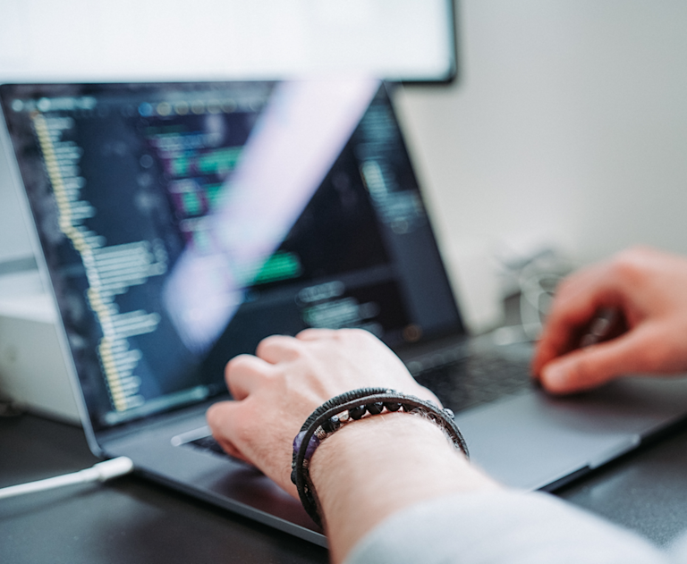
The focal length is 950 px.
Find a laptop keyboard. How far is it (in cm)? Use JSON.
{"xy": [446, 385], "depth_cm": 56.7}
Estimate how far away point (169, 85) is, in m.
0.573
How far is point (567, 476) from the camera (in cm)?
44.4
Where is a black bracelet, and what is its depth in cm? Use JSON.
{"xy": [353, 413], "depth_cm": 40.8}
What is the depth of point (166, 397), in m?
0.527
